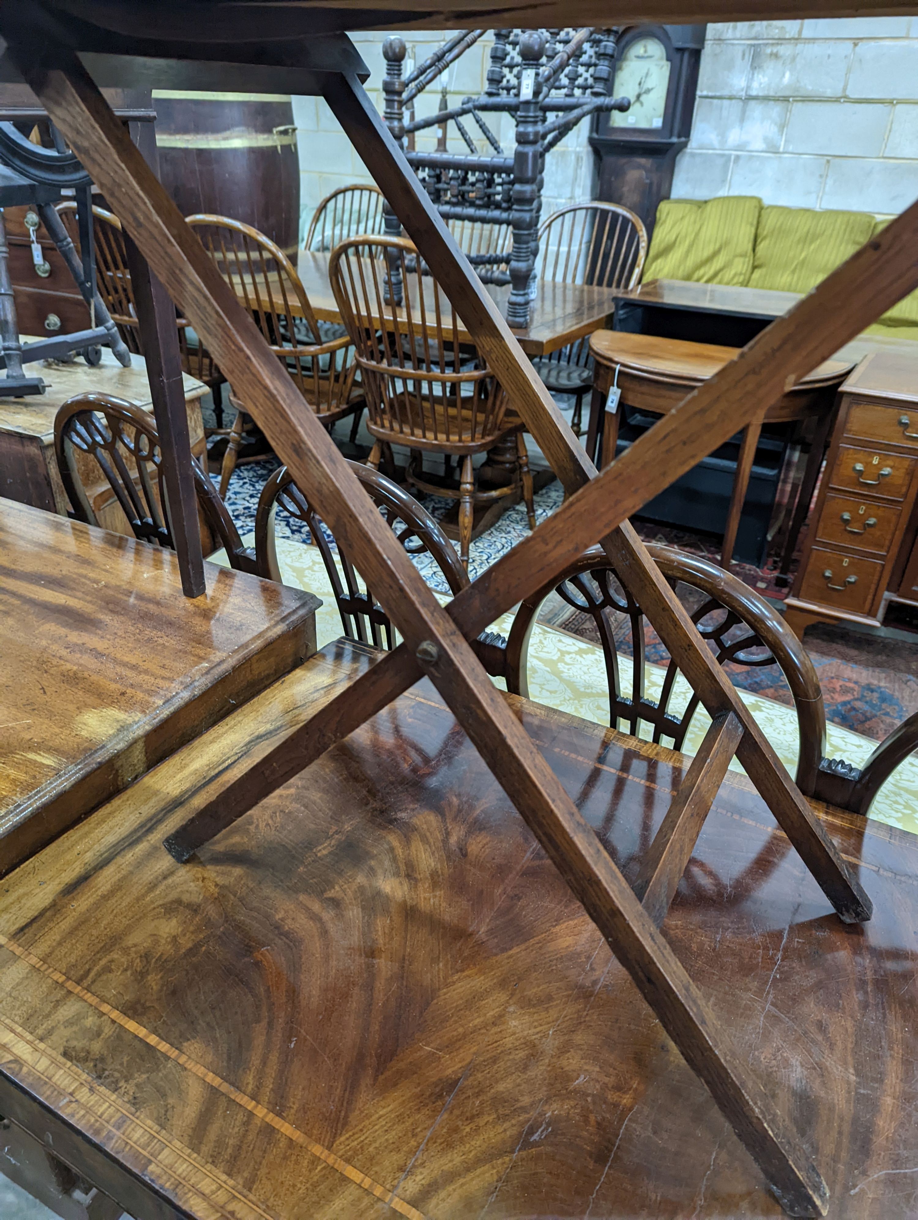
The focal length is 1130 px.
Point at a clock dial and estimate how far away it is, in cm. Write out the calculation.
Position in the image: (641, 84)
Opposite edges: (635, 126), (649, 37)
Span in pixels = √((649 - 635)² + (126 - 37)²) = 90 px
Real span ≈ 37.8 cm
Distance = focal length × real span / span in pixels = 1130 × 37.8 / 90 = 474.6 cm
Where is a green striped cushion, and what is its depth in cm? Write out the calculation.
Position in the image: (805, 245)
Opposite edges: (752, 269), (873, 219)
Span in pixels = √((873 - 752)² + (269 - 219)²) = 131 px
Real span ≈ 51.8 cm
Distance = focal length × real span / span in pixels = 1130 × 51.8 / 131 = 446.8 cm
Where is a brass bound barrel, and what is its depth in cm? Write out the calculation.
Position in the image: (232, 159)
Opposite edges: (155, 89), (299, 219)
Span in pixels = √((299 - 155)² + (219 - 89)²) = 194 px
Real span ≈ 68.7 cm
Distance = focal length × real span / span in pixels = 1130 × 68.7 / 194 = 400.2 cm
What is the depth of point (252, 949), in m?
1.70
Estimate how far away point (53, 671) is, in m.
1.95
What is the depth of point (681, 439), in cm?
149.3
